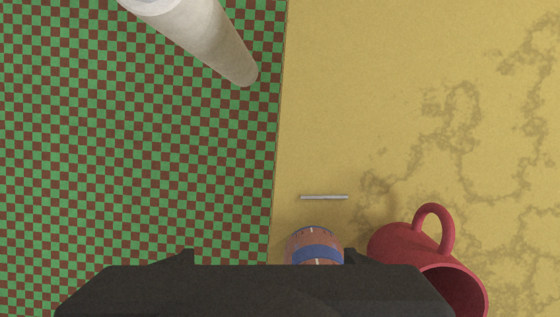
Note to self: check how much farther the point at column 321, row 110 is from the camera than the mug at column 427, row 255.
Approximately 8.1 cm.

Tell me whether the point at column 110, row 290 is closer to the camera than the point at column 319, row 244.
Yep.

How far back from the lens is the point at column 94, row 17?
Approximately 94.4 cm.

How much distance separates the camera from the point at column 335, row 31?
Approximately 33.9 cm.

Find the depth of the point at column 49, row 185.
Approximately 100.5 cm.

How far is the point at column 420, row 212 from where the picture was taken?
Approximately 32.2 cm.

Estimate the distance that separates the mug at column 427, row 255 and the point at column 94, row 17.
Approximately 107.8 cm.

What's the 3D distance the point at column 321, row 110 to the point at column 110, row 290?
Approximately 28.8 cm.

